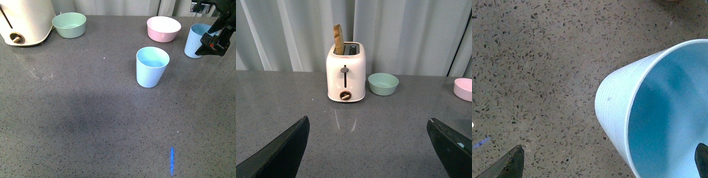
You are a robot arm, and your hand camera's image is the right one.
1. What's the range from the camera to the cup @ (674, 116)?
Around 15.2 centimetres
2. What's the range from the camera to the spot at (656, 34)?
Around 17.7 centimetres
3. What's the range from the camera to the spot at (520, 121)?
Around 14.9 centimetres
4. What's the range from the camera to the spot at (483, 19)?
Around 14.0 centimetres
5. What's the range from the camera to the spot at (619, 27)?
Around 16.7 centimetres
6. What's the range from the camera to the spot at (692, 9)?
Around 18.6 centimetres
